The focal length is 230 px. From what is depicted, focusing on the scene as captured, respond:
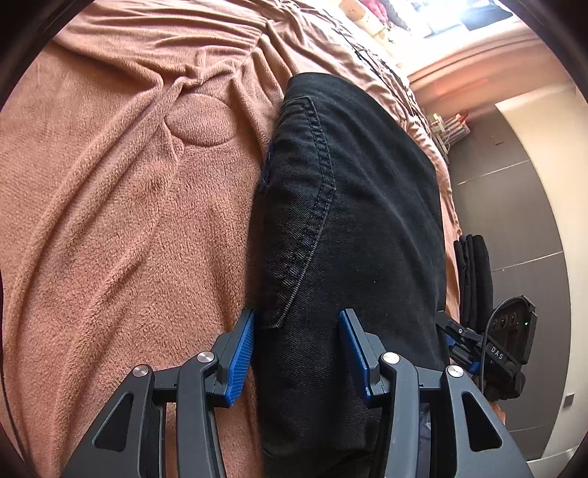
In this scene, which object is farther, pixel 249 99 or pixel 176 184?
pixel 249 99

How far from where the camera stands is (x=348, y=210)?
131 mm

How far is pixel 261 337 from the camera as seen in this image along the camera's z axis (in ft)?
0.33

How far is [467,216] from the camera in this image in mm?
1268

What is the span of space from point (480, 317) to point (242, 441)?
2.104 ft

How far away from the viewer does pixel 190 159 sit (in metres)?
0.11

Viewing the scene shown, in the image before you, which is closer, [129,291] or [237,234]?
[129,291]

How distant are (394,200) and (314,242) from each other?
0.10 meters

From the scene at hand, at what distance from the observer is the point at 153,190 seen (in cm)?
9.5

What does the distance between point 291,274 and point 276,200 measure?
0.04 m

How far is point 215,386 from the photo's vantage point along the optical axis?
0.06m

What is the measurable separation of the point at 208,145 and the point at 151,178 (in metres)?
0.05

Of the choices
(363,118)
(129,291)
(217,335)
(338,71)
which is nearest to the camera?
(129,291)

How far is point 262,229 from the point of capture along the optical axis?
0.402 ft

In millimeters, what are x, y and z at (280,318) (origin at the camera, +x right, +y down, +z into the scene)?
(-7, 29, 100)

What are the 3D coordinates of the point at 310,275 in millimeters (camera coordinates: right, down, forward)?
(8, 10, 111)

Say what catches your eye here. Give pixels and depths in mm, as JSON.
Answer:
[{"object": "blanket", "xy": [129, 221], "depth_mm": 85}]

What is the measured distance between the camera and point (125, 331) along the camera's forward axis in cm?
7.3
